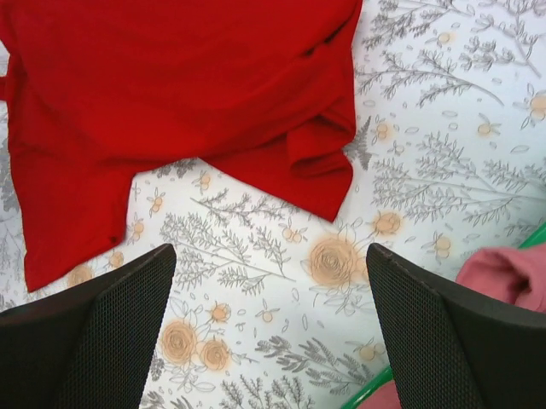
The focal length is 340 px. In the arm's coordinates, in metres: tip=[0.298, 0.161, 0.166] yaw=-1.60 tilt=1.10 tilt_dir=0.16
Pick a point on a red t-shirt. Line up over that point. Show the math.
Red t-shirt: at (170, 93)
Spot straight below the gripper: (332, 263)
Error right in the image ~ -0.176 m
Error up in the image ~ 0.191 m
Image right, in the arm's axes = (cos(yaw), sin(yaw)) = (cos(-1.60), sin(-1.60)) = (-0.029, -1.000)
Image up, in the arm's axes = (-sin(yaw), cos(yaw)) = (1.000, -0.029)
Move = error right * image right + error up * image up = -0.176 * (-0.029, -1.000) + 0.191 * (1.000, -0.029) = (0.196, 0.170) m
Goal = tip + move = (0.298, 0.161) + (0.196, 0.170) = (0.494, 0.331) m
Distance to move = sqrt(0.196**2 + 0.170**2) = 0.259 m
Lined up to begin with (within 0.02 m)? 0.259 >= 0.02, so no
